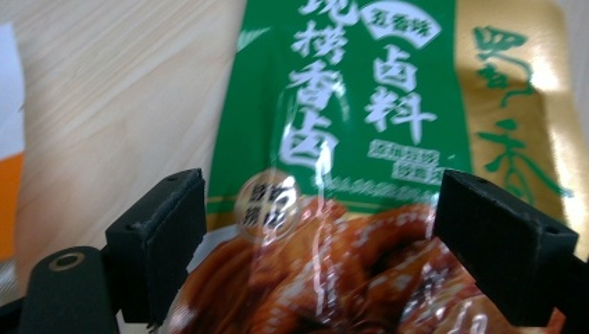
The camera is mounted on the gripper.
Where along the depth axis is the spot at pixel (218, 230), counting from the camera (cm)? Just the number.
Answer: 9.8
Where along the depth axis is the spot at pixel (421, 234), counting from the camera (cm)? Just the number.
Answer: 10.0
Where along the depth axis is the spot at pixel (345, 217), counting from the camera (cm)? Just the number.
Answer: 10.1
Where along the depth axis is the spot at pixel (267, 259), counting from the camera (cm)? Just the number.
Answer: 9.4
Where along the depth axis is the spot at pixel (286, 245), counting from the camera (cm)? Just the number.
Answer: 9.6
Where along the depth axis is the spot at pixel (221, 150), counting from the camera (cm)? Just the number.
Answer: 12.5
Along the viewing direction, how far away is the spot at pixel (498, 295) (cm)? Just the number.
Answer: 7.0
